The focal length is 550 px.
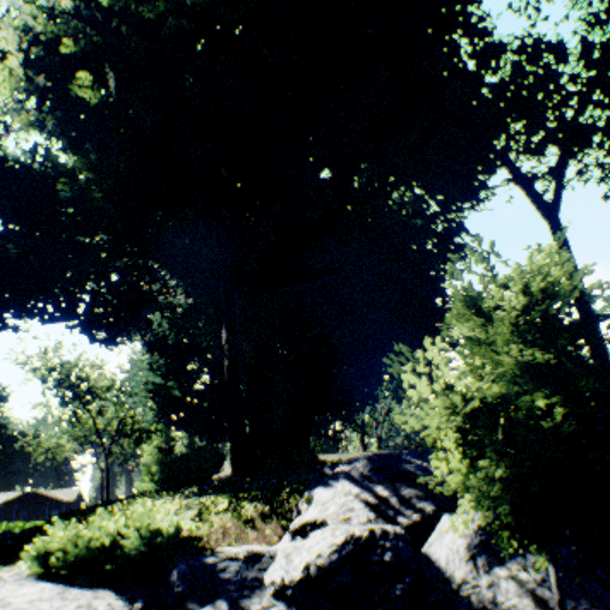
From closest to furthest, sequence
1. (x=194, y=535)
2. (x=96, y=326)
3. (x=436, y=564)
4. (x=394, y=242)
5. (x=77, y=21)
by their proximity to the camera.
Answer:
(x=436, y=564), (x=194, y=535), (x=77, y=21), (x=96, y=326), (x=394, y=242)

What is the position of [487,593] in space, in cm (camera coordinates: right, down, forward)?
(271, 433, 830)

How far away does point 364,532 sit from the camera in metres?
9.01

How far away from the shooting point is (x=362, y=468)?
36.5 ft

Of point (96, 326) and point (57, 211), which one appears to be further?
point (96, 326)

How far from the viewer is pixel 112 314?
27684 millimetres

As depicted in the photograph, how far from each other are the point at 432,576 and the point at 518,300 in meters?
4.88

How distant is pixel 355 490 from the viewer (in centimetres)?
1059

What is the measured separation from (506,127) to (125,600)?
24.3 meters

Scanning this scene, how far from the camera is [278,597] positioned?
28.4 feet

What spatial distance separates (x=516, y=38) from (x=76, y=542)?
22442mm

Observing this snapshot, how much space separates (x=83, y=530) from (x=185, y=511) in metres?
2.51

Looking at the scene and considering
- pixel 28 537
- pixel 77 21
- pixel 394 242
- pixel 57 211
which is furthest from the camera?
pixel 394 242

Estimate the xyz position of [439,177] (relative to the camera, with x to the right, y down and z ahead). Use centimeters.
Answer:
(640, -610, 2674)

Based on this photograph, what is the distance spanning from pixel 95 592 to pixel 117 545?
105 cm

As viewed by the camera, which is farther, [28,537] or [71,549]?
[28,537]

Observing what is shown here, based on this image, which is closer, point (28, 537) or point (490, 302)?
point (490, 302)

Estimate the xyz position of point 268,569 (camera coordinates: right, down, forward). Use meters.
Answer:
(-0.64, 4.46, 9.15)

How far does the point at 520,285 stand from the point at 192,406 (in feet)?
114

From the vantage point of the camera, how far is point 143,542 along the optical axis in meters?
9.06

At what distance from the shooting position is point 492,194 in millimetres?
29355

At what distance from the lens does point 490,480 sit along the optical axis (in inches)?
211

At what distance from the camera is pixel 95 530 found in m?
9.23
